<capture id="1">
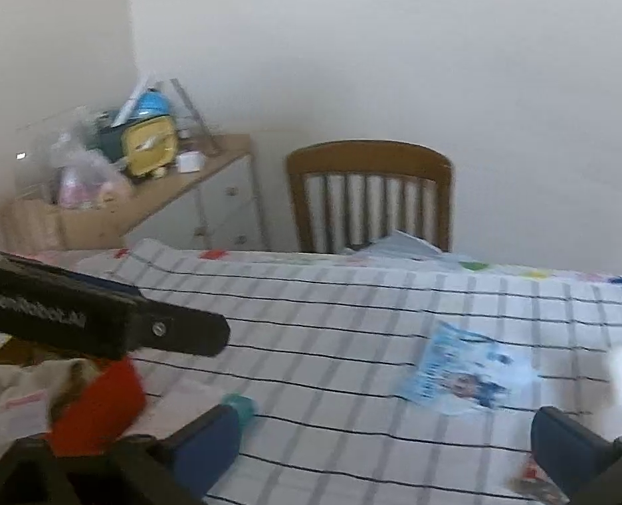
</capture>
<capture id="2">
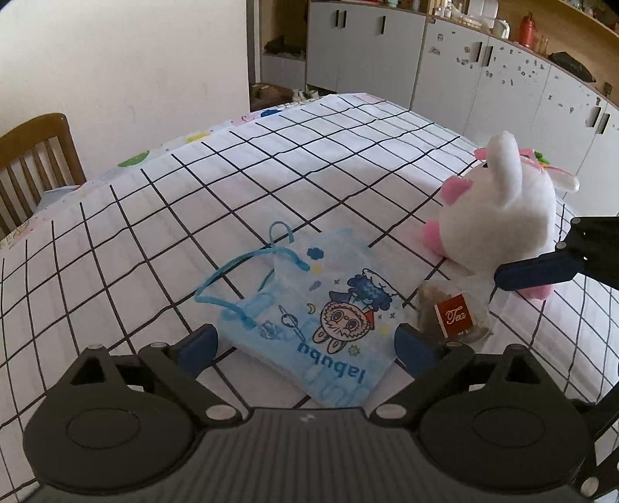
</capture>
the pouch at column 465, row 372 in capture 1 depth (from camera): 40.8cm
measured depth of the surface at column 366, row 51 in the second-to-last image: 115.8cm
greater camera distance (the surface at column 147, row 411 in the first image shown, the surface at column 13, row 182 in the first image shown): The surface at column 13, row 182 in the first image shown
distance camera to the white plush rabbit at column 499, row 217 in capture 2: 14.0cm
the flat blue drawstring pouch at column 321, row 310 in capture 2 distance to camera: 16.2cm
